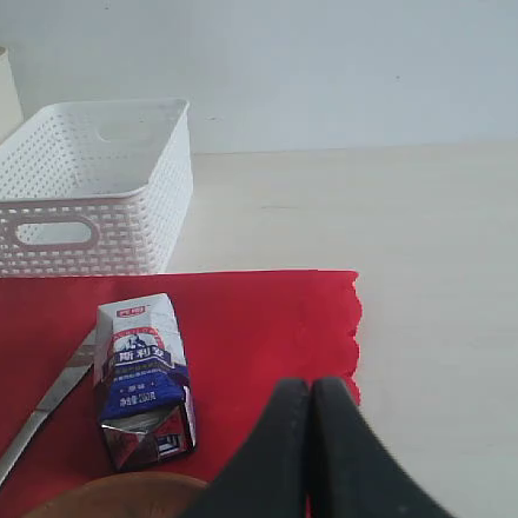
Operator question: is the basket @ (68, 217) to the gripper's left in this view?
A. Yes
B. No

A

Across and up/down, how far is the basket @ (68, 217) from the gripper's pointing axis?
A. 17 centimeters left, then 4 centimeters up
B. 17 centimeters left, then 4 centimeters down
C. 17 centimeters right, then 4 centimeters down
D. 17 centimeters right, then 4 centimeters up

B

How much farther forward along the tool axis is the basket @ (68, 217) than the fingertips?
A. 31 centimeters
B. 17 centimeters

A

